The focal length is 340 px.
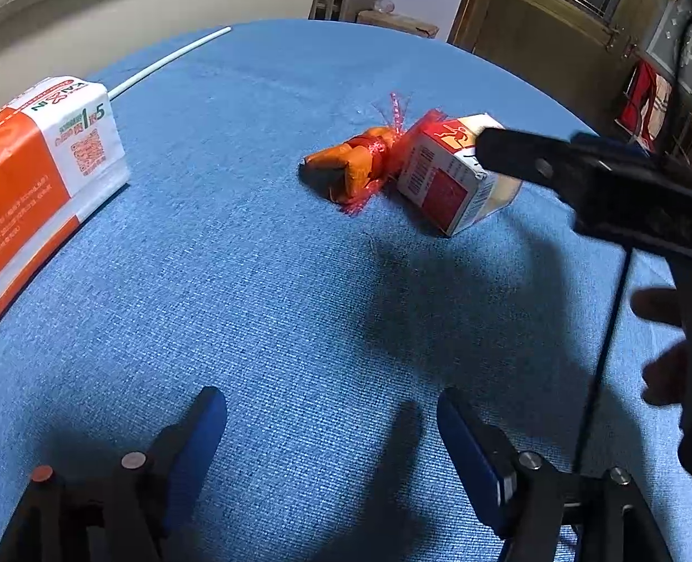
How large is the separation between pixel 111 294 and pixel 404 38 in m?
0.527

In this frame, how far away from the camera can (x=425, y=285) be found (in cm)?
15.4

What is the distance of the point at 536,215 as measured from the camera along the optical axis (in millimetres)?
210

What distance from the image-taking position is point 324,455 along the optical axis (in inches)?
4.11

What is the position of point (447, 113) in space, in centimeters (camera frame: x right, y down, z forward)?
(9.3, -15.2, 27.2)

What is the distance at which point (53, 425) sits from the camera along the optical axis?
0.084 meters

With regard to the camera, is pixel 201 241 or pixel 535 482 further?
pixel 201 241

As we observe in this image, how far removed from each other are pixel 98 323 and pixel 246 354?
0.216 ft

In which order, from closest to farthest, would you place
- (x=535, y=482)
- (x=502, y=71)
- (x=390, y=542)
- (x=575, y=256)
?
(x=535, y=482)
(x=390, y=542)
(x=575, y=256)
(x=502, y=71)

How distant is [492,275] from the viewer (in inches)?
6.57

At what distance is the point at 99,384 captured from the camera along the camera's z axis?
0.099 metres

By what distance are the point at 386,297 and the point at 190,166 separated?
13.0 cm

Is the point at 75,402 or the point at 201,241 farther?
the point at 201,241

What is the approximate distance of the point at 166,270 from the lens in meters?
0.132

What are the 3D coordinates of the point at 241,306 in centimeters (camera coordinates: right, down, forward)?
(-4.1, 1.0, 13.0)

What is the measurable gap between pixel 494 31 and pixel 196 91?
100.66 inches

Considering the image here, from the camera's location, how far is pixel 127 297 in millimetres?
121

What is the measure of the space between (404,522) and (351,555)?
0.022 metres

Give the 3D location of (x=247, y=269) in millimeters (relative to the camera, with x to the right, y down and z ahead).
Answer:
(-41, -5, 140)

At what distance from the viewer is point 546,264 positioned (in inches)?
7.23

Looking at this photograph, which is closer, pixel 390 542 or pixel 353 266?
pixel 390 542

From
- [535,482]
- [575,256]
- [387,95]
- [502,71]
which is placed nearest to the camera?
[535,482]
